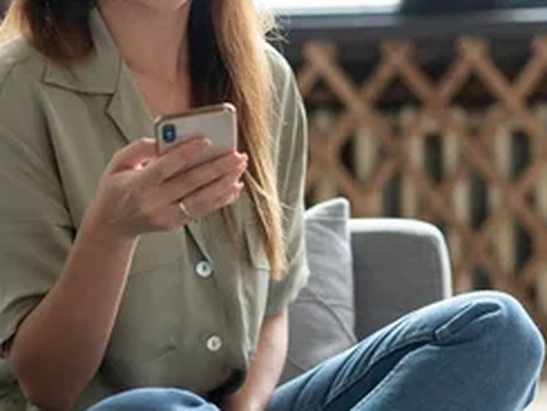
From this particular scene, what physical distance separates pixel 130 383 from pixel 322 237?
482 millimetres

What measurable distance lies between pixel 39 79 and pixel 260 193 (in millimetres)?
242

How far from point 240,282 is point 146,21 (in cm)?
26

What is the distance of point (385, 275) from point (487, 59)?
1.99m

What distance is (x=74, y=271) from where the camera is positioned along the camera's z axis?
5.24 ft

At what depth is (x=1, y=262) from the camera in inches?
65.1

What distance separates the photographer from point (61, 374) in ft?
5.34

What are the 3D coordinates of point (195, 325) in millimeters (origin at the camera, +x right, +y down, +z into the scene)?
(-70, 108, 1749)

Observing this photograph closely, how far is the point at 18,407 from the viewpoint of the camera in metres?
1.70

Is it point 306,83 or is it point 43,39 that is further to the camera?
point 306,83

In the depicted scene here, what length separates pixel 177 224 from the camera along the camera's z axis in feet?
5.17

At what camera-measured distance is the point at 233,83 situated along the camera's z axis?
187cm

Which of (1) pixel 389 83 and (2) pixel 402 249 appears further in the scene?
(1) pixel 389 83

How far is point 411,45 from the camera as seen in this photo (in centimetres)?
412

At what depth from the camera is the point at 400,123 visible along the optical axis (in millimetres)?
4178

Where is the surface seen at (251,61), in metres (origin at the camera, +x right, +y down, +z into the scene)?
(-0.02, -0.14, 1.88)

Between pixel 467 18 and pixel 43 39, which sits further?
pixel 467 18

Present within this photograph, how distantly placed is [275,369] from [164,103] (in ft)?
0.92

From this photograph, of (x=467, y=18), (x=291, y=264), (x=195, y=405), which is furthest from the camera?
(x=467, y=18)

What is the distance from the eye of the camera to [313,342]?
6.84 feet

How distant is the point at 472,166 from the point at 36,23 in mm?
2469

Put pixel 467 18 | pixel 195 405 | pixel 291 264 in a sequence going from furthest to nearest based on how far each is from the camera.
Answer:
pixel 467 18 → pixel 291 264 → pixel 195 405

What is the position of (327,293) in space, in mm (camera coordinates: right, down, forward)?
(58, 96, 2110)
